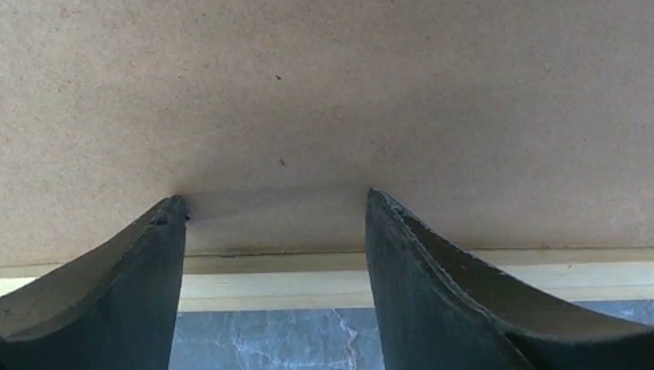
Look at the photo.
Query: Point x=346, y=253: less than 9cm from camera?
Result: No.
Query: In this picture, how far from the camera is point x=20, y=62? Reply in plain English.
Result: Maybe 11.8cm.
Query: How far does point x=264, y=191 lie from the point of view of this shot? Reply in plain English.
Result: It's roughly 14.8cm from the lens.
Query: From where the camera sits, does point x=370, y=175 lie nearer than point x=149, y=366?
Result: No.
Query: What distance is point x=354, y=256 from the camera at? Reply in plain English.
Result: Somewhere near 16.6cm.
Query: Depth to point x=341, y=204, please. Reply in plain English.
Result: About 15.3cm from the camera.
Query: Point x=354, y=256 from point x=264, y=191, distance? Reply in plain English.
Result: Looks like 3.5cm.
